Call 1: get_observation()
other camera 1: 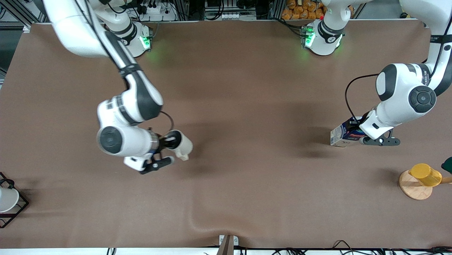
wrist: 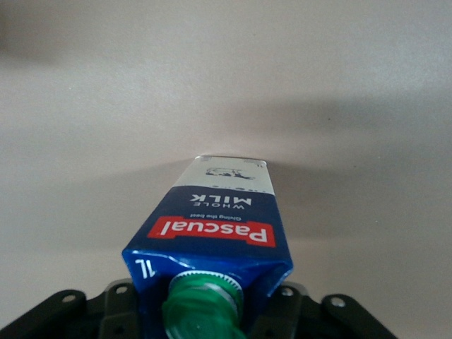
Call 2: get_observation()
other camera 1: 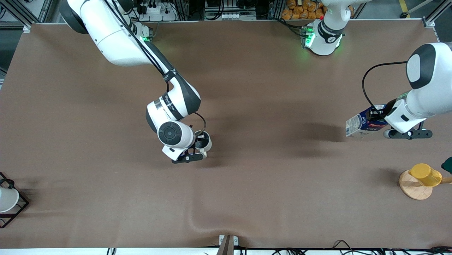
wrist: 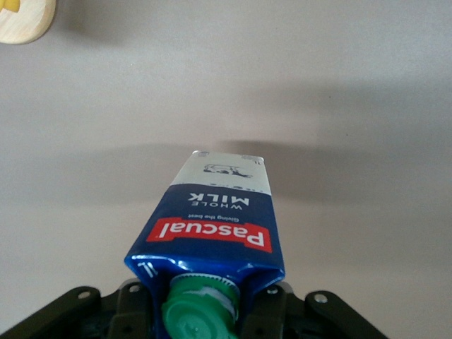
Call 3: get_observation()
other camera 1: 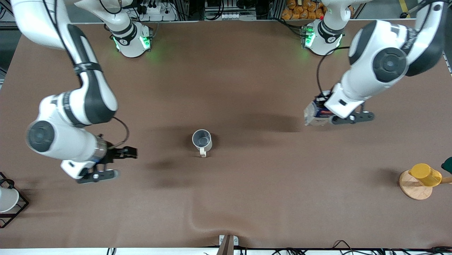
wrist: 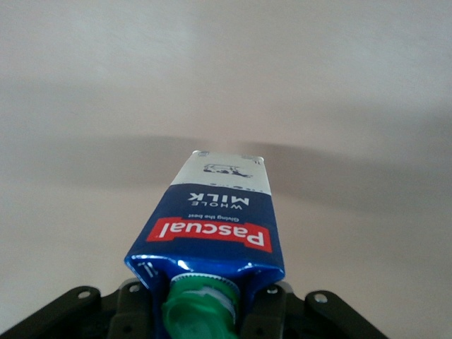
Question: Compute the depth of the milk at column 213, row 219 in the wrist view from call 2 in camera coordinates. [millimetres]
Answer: Depth: 140 mm.

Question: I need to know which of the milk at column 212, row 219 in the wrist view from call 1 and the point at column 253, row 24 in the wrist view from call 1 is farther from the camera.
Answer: The farther one is the point at column 253, row 24 in the wrist view from call 1.

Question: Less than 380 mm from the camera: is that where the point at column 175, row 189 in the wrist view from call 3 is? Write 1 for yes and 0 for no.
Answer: 1

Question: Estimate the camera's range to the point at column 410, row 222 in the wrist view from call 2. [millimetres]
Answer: Close to 420 mm.

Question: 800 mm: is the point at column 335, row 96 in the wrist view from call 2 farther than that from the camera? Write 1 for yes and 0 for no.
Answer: 0

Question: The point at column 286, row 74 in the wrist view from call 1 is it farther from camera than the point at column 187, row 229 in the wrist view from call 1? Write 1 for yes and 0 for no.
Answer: 1

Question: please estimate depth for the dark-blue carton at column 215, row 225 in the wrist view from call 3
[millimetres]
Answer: Estimated at 129 mm.

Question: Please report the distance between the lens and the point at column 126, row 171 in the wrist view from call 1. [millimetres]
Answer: Close to 301 mm.

